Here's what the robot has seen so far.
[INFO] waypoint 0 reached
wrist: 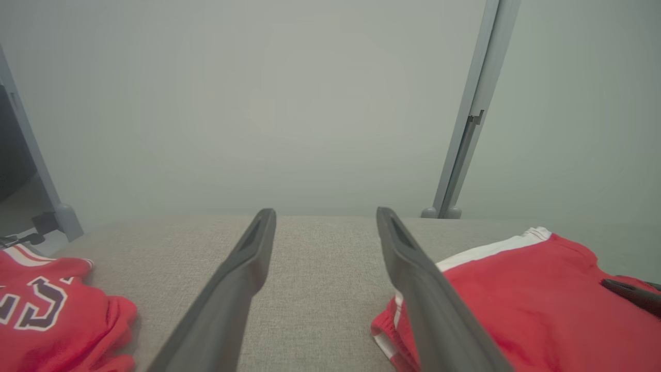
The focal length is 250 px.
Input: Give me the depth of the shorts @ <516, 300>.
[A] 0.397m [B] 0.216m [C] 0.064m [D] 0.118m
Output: [B] 0.216m
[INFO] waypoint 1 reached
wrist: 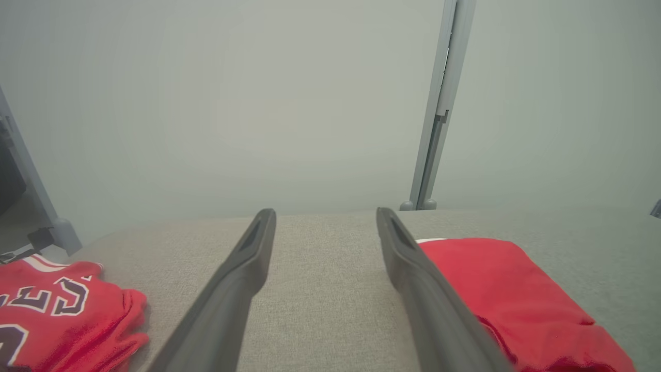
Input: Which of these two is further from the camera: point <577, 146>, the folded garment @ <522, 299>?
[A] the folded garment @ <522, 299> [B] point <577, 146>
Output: [B] point <577, 146>
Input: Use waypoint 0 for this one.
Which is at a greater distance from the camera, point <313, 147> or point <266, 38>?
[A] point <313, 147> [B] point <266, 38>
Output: [A] point <313, 147>
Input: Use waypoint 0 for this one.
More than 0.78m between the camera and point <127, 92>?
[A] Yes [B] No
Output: [B] No
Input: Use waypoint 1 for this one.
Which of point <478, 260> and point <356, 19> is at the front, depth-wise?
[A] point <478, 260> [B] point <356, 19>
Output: [A] point <478, 260>
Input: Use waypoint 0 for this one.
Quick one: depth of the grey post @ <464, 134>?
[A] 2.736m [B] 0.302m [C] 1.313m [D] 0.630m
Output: [D] 0.630m
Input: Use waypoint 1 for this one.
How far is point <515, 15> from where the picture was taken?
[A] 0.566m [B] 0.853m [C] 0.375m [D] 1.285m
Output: [A] 0.566m
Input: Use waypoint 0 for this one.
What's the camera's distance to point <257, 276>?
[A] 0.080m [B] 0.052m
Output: [A] 0.080m
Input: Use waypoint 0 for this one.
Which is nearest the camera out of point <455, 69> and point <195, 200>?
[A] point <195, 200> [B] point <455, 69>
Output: [B] point <455, 69>
